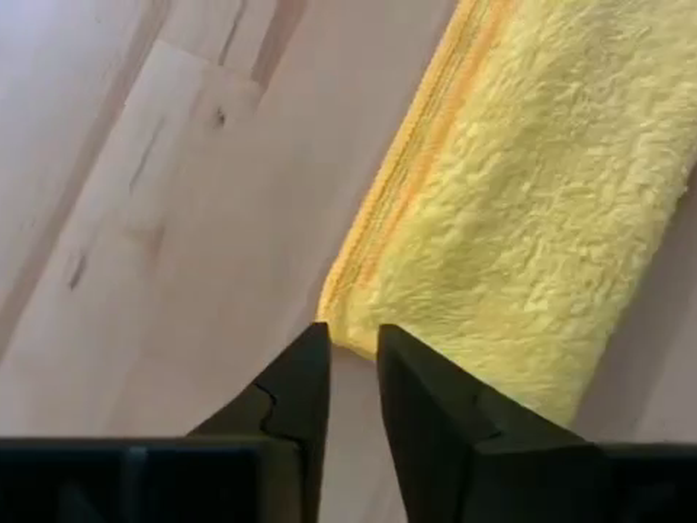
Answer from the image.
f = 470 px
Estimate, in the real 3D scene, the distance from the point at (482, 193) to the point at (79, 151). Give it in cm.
12.8 cm.
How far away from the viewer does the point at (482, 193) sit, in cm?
12.4 cm.
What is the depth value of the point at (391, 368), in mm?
89 mm.
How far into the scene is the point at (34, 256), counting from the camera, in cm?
14.9 cm.
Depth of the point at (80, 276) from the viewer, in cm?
14.9 cm.
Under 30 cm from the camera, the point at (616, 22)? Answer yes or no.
Yes.
